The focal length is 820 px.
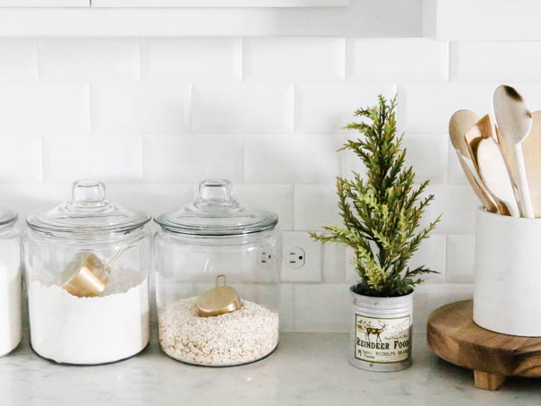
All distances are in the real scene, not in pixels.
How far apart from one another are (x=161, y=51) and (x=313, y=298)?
526 millimetres

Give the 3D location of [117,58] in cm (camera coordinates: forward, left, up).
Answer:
(144, 27, 26)

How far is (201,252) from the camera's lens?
1.42 meters

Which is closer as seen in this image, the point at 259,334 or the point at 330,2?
the point at 330,2

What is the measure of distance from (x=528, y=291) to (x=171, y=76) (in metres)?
0.69

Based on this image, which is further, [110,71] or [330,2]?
[110,71]

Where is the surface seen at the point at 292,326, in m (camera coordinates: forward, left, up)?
(1.53, -0.04, -0.23)

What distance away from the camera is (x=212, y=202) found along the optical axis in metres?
1.35

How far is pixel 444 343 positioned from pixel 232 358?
336mm

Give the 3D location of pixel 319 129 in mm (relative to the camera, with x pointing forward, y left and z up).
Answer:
(1457, -87, 131)

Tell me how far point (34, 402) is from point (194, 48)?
0.64 metres

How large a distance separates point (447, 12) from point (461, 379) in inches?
22.9

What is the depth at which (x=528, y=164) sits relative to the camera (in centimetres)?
126

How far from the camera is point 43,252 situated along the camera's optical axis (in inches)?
53.3

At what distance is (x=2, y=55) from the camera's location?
144 centimetres

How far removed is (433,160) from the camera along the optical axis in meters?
1.46

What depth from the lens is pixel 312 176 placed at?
1.47m

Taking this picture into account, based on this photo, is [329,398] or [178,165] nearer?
[329,398]

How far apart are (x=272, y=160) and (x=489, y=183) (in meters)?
0.40

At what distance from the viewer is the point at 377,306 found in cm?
130

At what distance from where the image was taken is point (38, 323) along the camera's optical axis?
1334mm
